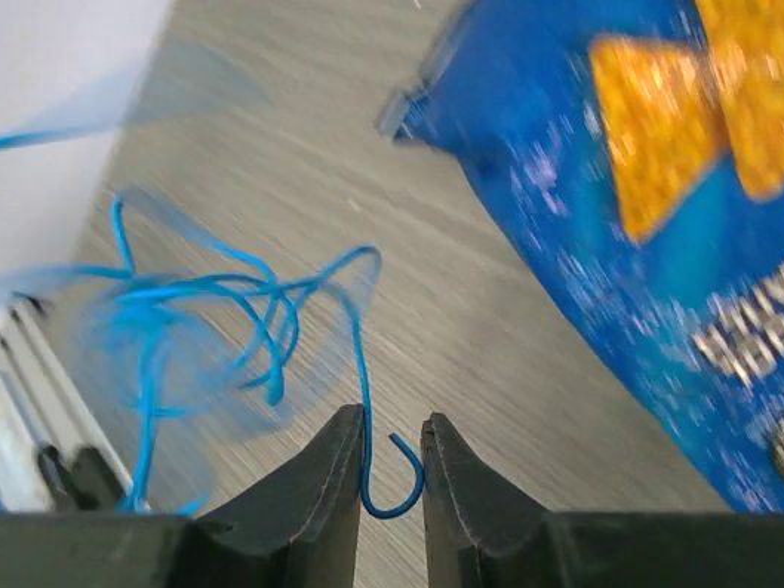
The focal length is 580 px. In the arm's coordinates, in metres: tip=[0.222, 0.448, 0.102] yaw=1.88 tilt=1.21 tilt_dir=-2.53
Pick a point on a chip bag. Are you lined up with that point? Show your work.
Chip bag: pixel (667, 154)
Going straight down, the gripper lands at: (529, 445)
Gap right in the image ≈ 0.063 m
Gap up in the image ≈ 0.081 m
Image right, in the arm's axes = (cos(yaw), sin(yaw)) = (cos(1.88), sin(1.88)) = (-0.304, 0.953)
Image up, in the arm's axes = (-sin(yaw), cos(yaw)) = (-0.953, -0.304)
Move = gap right · image right + gap up · image up = 0.063 · (-0.304, 0.953) + 0.081 · (-0.953, -0.304) = (-0.096, 0.035) m
Goal = tip + move = (0.222, 0.448) + (-0.096, 0.035) = (0.126, 0.483) m
Distance to move = √((-0.096)² + 0.035²) = 0.102 m
Lined up (within 0.02 m)? 0.102 ≥ 0.02, so no
